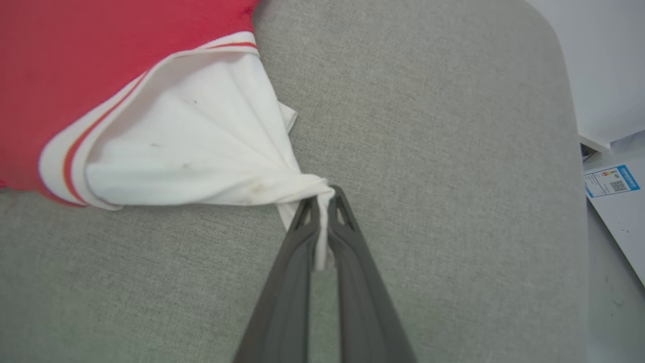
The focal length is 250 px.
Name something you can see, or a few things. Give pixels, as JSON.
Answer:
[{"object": "blue label", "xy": [612, 181]}]

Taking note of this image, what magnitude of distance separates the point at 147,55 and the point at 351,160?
0.142 metres

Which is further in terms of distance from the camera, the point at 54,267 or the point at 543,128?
the point at 543,128

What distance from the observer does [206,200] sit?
0.132m

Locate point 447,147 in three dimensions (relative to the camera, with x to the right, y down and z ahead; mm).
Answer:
(96, -24, 186)

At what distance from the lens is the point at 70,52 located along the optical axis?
13.8 centimetres

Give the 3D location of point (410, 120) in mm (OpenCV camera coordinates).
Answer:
(67, -44, 184)

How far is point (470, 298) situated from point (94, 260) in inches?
8.77

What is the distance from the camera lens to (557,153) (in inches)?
8.61

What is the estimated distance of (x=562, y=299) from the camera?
17.3cm

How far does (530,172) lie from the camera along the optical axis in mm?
201

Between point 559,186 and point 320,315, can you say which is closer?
point 320,315

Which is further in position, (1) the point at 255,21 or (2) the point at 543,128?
(2) the point at 543,128

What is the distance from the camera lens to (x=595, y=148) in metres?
0.683

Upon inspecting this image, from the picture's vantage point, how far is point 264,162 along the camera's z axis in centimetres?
13.0

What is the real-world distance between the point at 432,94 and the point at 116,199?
0.224 meters

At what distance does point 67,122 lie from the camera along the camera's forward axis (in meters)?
0.130

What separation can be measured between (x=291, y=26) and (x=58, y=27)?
0.146 meters
